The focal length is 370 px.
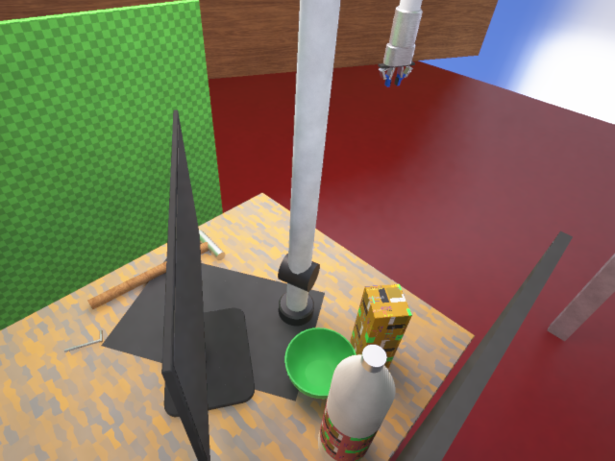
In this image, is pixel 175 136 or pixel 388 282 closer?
pixel 175 136

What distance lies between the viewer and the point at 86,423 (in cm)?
66.4

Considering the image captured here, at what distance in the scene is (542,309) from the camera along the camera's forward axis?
6.226 feet

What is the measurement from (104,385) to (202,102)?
84.8cm

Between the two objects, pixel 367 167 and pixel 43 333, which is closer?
pixel 43 333

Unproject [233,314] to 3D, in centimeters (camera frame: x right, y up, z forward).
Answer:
(-17.1, -19.3, 84.3)

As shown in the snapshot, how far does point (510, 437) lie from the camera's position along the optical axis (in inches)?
56.05

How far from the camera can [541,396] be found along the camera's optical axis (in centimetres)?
155.5

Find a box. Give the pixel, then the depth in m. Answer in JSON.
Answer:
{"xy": [381, 320], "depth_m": 0.651}

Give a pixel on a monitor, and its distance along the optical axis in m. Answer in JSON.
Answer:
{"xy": [180, 327], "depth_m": 0.382}

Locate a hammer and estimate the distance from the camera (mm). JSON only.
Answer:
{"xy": [151, 275], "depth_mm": 898}

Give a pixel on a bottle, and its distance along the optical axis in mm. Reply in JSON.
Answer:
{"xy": [356, 405], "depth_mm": 480}

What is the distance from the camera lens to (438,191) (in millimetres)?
2623

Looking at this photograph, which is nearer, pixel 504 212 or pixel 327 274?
pixel 327 274

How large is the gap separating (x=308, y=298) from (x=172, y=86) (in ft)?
2.404

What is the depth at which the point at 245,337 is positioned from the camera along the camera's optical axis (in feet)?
2.629

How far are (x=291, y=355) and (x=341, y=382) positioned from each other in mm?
275

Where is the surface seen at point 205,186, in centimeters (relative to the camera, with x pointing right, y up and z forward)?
(-38.0, 16.2, 136.6)

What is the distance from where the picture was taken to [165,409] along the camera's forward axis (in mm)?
681

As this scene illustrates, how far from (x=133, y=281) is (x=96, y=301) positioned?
3.32 inches

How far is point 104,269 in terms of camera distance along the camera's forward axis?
1.221m
